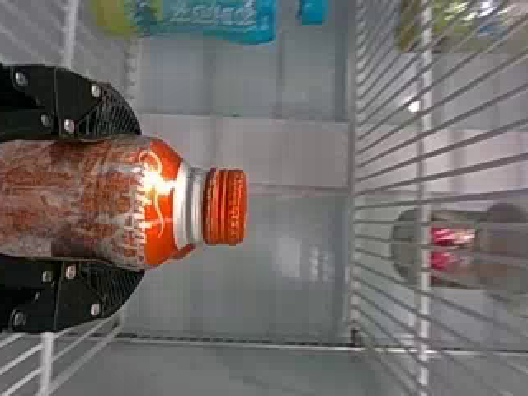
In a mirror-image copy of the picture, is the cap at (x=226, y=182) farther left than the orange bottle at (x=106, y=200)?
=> yes
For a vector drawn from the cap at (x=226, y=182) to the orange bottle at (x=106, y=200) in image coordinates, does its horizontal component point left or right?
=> left
